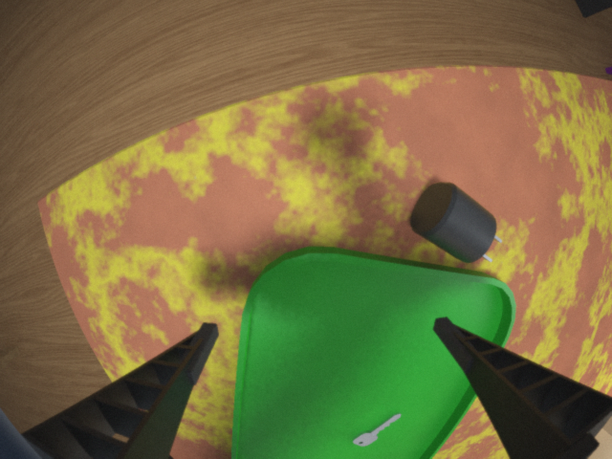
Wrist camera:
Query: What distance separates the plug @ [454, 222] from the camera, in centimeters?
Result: About 11.1 centimetres from the camera.
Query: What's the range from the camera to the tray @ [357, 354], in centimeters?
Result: 16.1 centimetres from the camera.
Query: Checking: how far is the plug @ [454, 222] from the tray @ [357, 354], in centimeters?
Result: About 10.5 centimetres apart.
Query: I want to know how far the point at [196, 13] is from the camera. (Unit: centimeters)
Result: It's 74.7 centimetres away.
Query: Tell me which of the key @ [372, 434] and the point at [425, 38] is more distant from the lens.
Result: The point at [425, 38], it's more distant.
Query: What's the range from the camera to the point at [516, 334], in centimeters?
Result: Somewhere near 17.2 centimetres.
